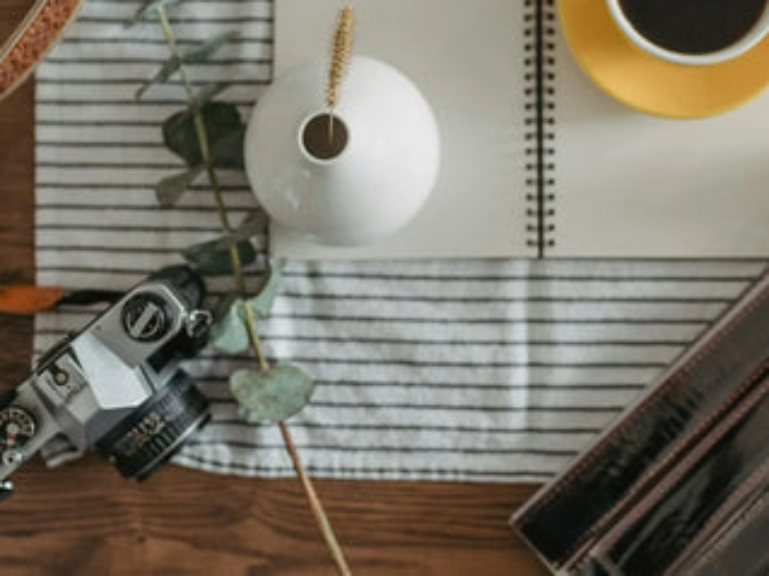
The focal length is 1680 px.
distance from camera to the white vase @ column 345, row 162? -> The camera is 80.2 centimetres from the white vase @ column 345, row 162.
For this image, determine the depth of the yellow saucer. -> Roughly 89.7 centimetres.
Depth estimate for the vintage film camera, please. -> 83.9 centimetres or so.
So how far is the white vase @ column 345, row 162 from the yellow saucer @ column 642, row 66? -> ~18.4 centimetres
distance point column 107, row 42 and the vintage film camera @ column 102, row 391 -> About 21.2 centimetres.
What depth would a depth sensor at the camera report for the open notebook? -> Looks like 93.2 centimetres.
